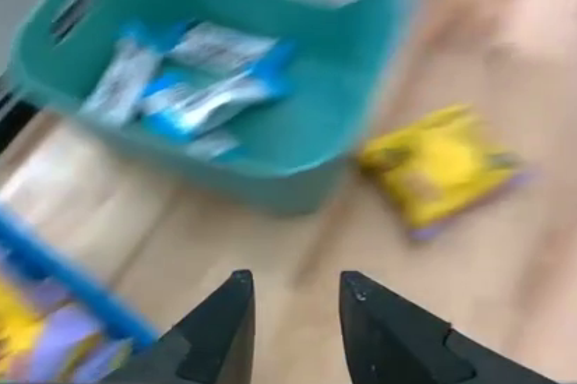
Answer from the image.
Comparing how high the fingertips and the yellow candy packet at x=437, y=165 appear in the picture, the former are lower.
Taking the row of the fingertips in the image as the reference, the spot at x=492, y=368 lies below it.
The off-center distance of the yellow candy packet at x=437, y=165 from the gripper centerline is 9 cm to the right.
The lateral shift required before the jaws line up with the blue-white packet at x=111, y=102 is 11 cm to the left.
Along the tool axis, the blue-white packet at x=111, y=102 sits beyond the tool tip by 21 cm.
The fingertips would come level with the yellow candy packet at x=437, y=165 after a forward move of 15 cm.
